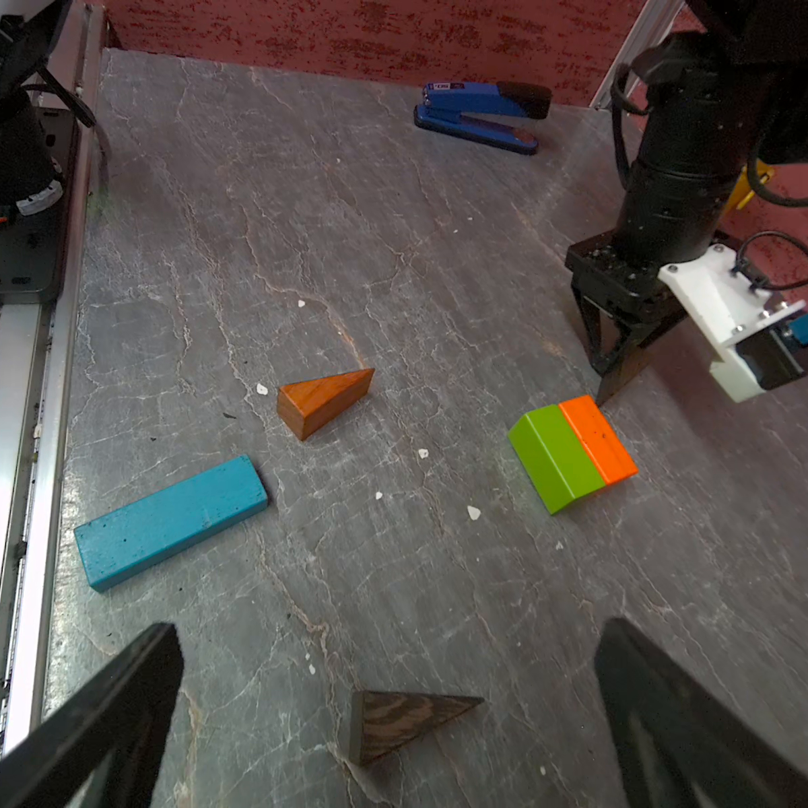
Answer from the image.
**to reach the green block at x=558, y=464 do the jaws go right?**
yes

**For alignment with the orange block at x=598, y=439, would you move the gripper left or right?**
right

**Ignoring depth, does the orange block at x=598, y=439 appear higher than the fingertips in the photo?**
yes

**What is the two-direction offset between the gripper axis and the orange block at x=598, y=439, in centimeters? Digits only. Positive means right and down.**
[14.6, 7.5]

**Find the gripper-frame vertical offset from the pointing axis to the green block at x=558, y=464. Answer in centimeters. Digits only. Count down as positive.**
8.0

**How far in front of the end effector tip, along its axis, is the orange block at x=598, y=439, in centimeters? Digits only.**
20.3

